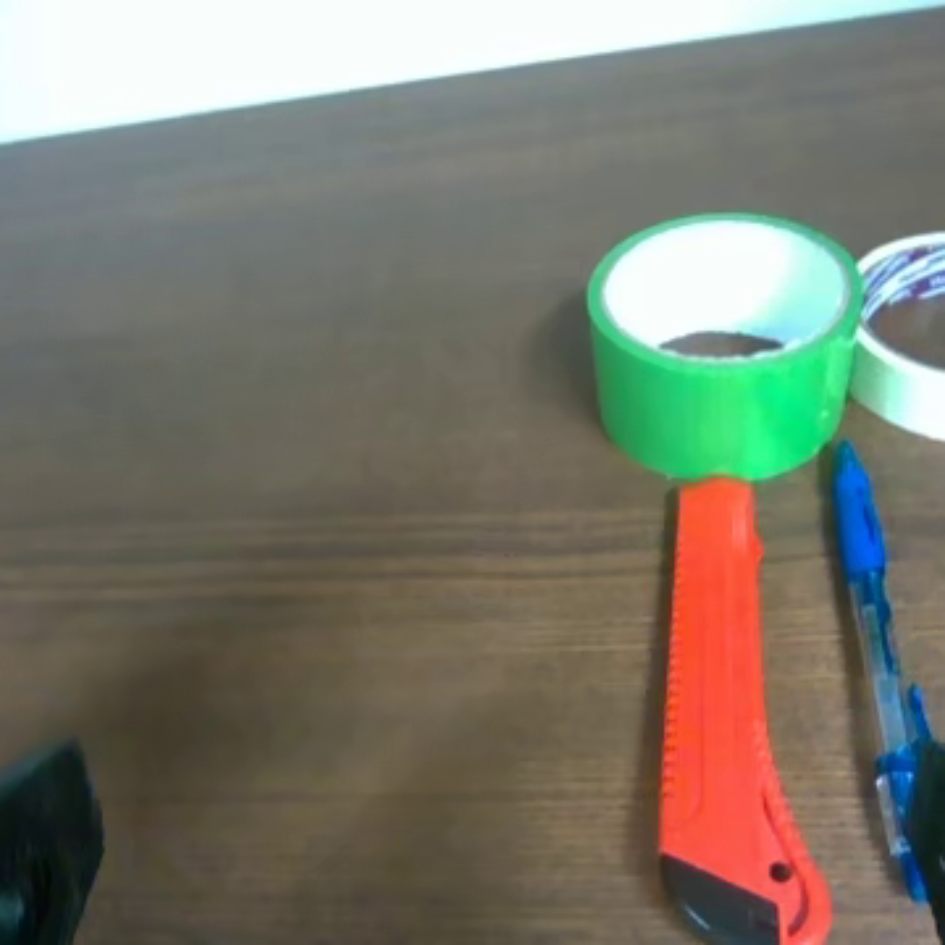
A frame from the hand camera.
side-to-side offset of the green tape roll located at <736, 274> from fingertips

right: 8 cm

side-to-side offset of the blue pen located at <899, 707> from fingertips

right: 10 cm

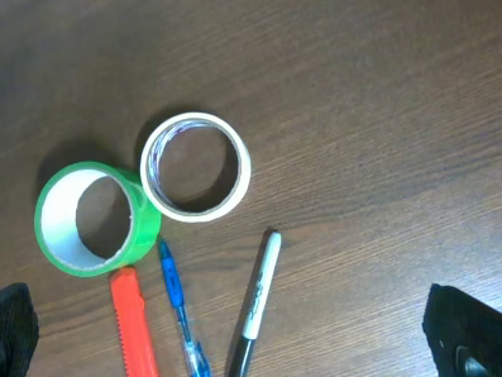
side-to-side offset of the green tape roll located at <65, 249> from fingertips

left: 14 cm

side-to-side offset of the blue pen located at <194, 353> from fingertips

left: 3 cm

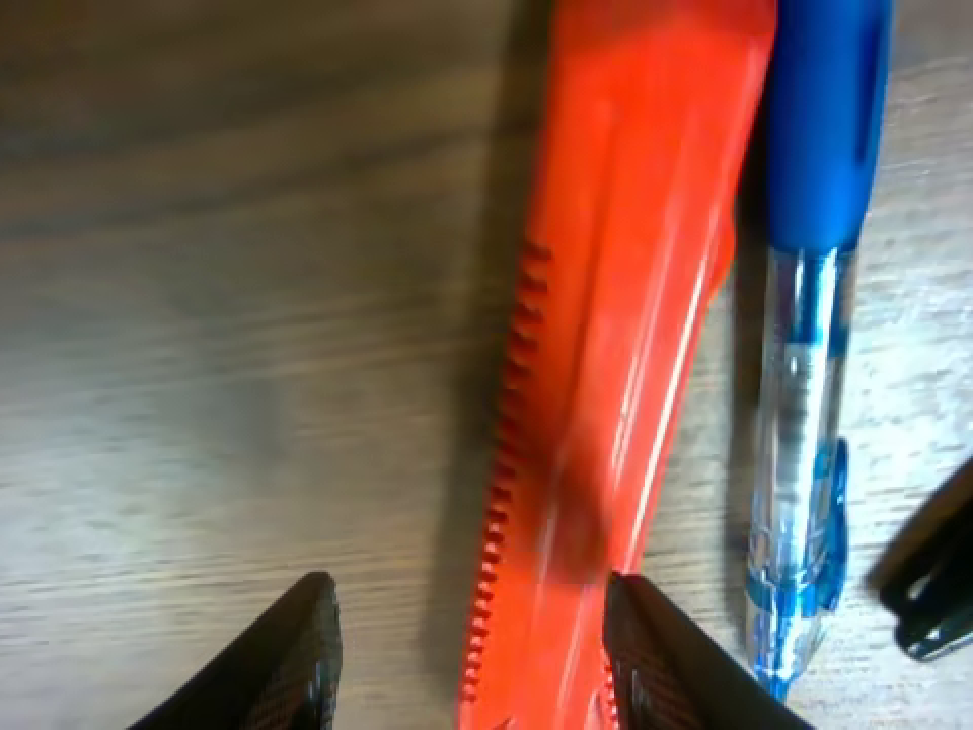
side-to-side offset of the blue pen located at <828, 84> from fingertips

right: 4 cm

